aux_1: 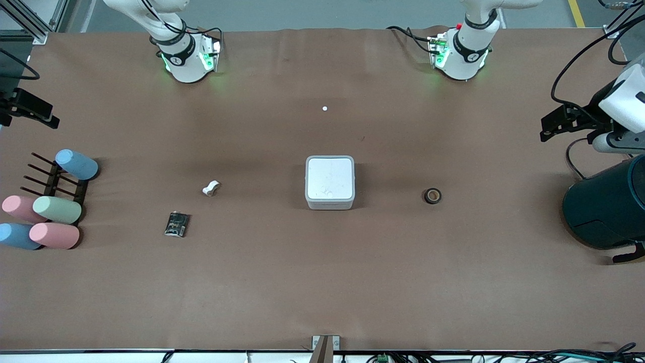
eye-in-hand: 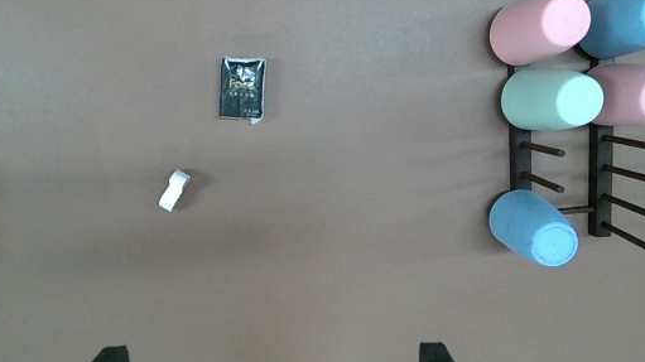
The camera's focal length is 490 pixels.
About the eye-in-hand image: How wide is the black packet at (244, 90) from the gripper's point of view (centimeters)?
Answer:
5.4
